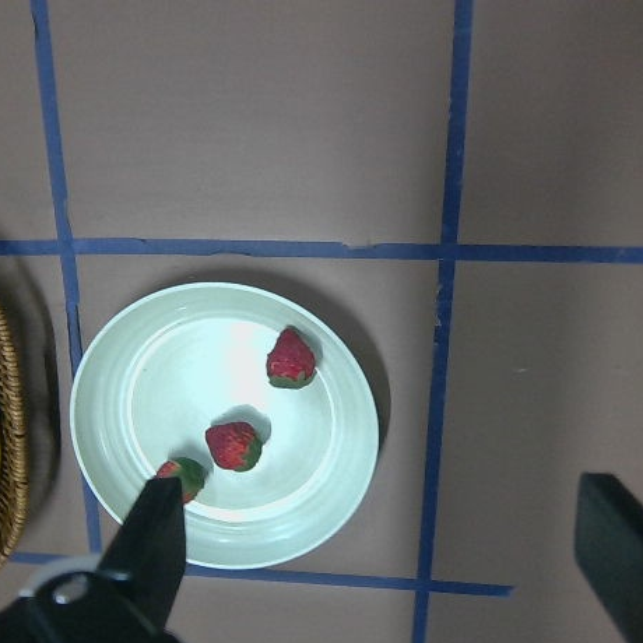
How much more forward travel do the fingers need to be level with the plate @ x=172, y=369 in millimeters?
253
Which direction, left or right, aligns the end effector with the plate?
left
